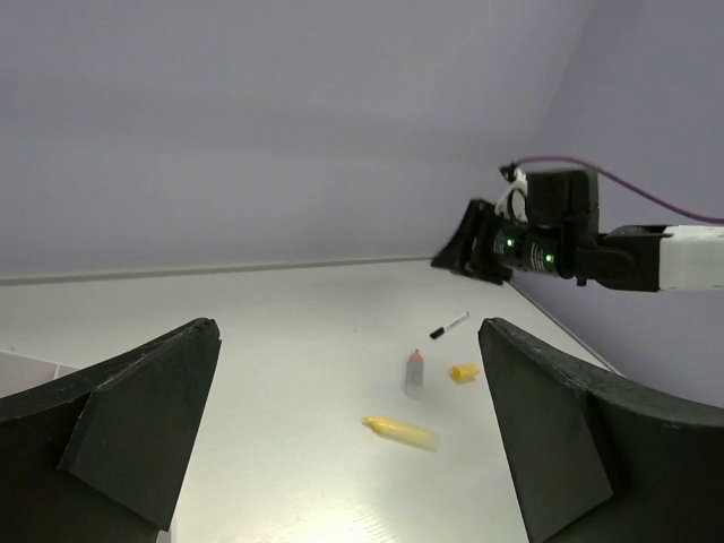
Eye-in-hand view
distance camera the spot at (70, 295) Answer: 634 millimeters.
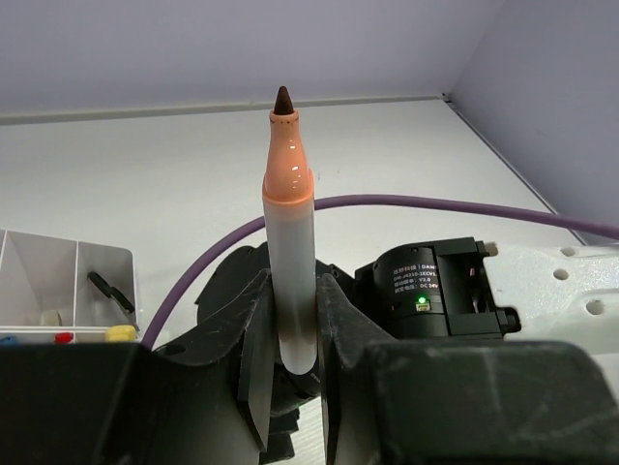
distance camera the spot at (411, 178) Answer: 702 millimeters.
